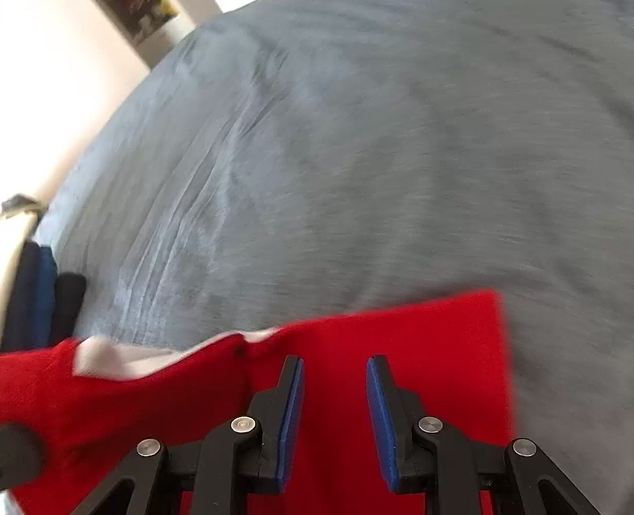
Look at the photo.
Depth of the spot at column 493, row 210 from the viewer in inches?
Answer:
That's 6.3 in.
Range to the spot at column 178, row 89 in inches?
Answer:
Roughly 21.3 in from the viewpoint.
Find the distance between the spot at column 170, row 143 and the camera. I need it in inches.
Answer:
Somewhere near 15.0 in.
Determine whether the spot at column 565, row 148 is located at a distance greater than 10 in from the camera.
Answer:
Nope.
